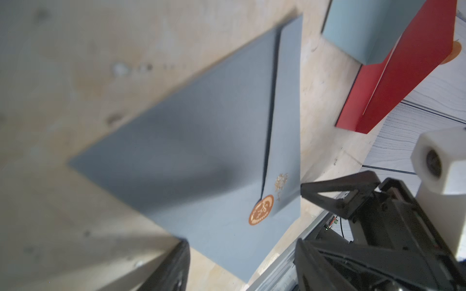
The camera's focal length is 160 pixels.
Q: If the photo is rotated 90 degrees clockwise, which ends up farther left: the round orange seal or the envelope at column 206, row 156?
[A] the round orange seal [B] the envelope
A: [A] the round orange seal
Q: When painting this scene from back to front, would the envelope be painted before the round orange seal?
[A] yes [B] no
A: [B] no
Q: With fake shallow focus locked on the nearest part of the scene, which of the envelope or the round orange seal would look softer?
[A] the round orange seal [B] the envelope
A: [A] the round orange seal
